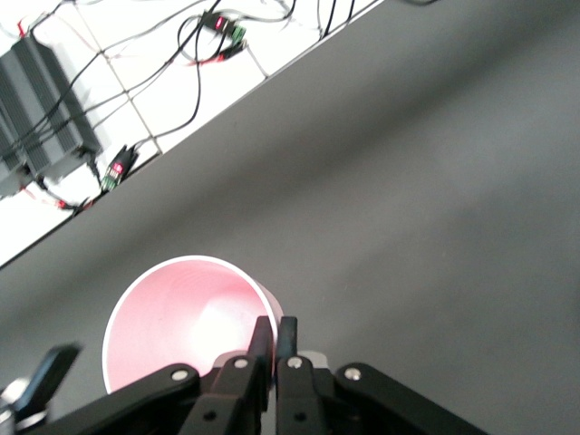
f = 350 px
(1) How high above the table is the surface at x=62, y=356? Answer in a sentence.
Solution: It's 29.5 centimeters up.
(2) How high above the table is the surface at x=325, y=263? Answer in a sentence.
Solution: It's 0.0 centimeters up.
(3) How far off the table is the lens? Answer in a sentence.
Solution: It's 59.2 centimeters up.
